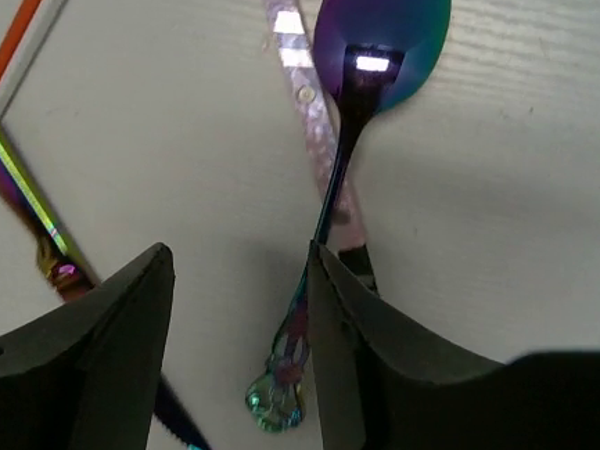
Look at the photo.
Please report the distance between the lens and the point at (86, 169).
~22.0 cm
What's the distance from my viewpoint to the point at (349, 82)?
~18.1 cm
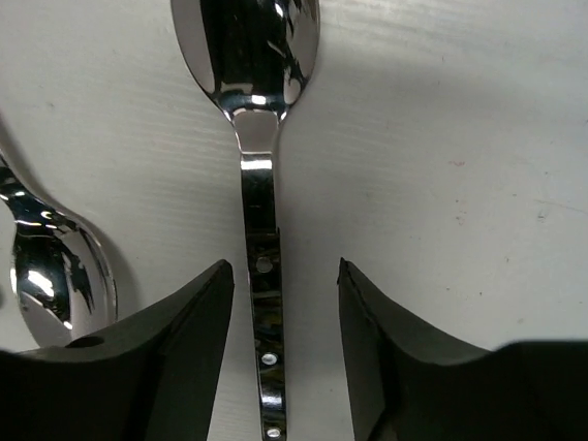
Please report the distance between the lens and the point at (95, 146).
~14.3 cm
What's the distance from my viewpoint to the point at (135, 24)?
~12.7 cm
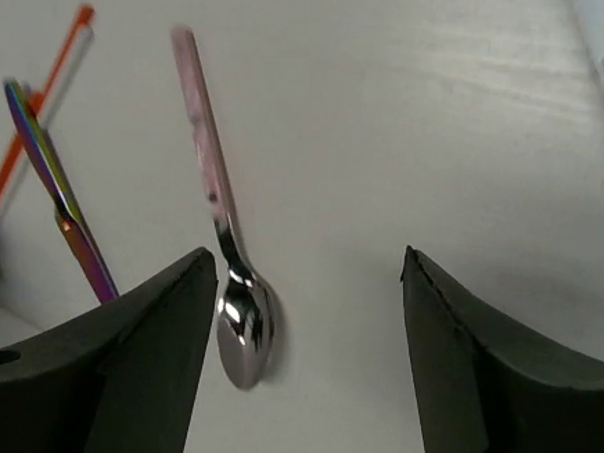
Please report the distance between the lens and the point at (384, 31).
~26.6 cm
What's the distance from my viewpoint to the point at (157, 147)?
~34.3 cm
